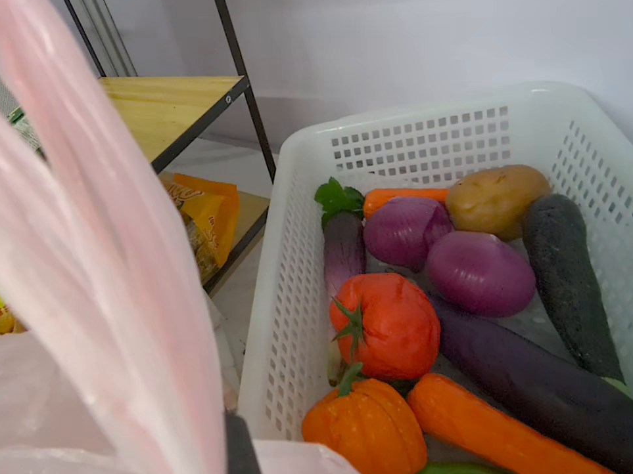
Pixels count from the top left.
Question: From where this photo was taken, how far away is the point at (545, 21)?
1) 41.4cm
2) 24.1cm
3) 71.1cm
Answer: 1) 41.4cm

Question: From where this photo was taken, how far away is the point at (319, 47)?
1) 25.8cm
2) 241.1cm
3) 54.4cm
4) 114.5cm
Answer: 3) 54.4cm

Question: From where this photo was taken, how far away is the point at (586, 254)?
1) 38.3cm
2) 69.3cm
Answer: 1) 38.3cm

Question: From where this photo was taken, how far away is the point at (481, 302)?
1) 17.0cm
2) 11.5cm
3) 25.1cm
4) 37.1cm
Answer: 4) 37.1cm

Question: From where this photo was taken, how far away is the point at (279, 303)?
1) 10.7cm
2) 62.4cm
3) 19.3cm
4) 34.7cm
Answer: 4) 34.7cm

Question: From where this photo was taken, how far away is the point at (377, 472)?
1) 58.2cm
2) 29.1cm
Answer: 2) 29.1cm

